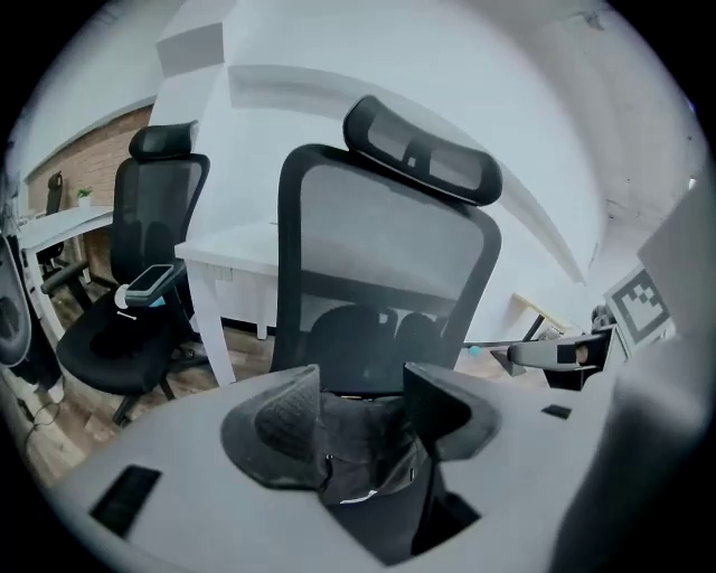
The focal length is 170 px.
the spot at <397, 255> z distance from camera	0.348 m
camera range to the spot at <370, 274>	0.346 m
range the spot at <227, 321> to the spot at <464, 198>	1.450 m
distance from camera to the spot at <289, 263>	0.302 m
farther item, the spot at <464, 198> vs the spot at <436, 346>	the spot at <436, 346>
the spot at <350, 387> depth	0.400 m
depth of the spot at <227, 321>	1.025 m
